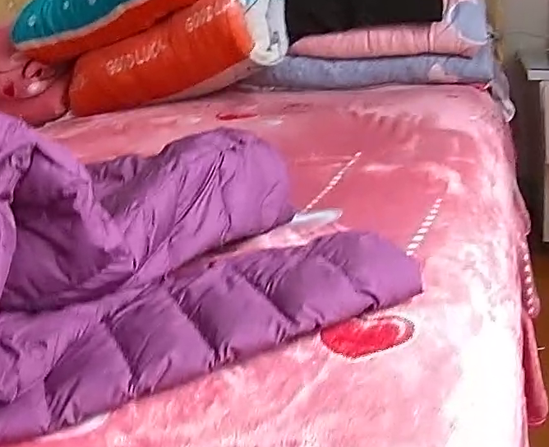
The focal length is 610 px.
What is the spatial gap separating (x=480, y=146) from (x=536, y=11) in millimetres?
941

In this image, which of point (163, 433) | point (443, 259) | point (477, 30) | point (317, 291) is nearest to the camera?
point (163, 433)

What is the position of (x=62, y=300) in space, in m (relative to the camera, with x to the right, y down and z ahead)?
(-0.142, 0.050, 0.397)

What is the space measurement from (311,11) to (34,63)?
73.7cm

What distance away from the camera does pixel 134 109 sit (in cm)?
148.6

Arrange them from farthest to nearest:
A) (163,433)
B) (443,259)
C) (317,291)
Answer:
1. (443,259)
2. (317,291)
3. (163,433)

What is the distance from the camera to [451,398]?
1.175 ft

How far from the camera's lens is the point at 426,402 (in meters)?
0.349

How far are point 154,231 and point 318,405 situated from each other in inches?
7.54

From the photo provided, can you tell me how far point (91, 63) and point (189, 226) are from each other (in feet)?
3.716

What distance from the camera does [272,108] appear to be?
1.276 meters

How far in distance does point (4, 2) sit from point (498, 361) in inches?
86.34

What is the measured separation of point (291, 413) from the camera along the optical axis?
33.8 cm

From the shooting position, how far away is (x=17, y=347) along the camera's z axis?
0.354 m

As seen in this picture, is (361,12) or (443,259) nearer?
(443,259)

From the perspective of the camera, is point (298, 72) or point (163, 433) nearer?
point (163, 433)

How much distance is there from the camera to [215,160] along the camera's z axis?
0.554m

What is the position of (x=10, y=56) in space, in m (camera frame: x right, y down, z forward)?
(-0.704, -0.487, 1.566)

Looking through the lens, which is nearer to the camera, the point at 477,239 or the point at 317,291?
the point at 317,291

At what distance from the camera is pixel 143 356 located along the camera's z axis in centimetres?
36.8

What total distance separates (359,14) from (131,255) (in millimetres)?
1080

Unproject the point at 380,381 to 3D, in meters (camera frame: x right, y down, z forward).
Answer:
(0.065, 0.093, 0.363)

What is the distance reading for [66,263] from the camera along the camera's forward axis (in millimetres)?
387
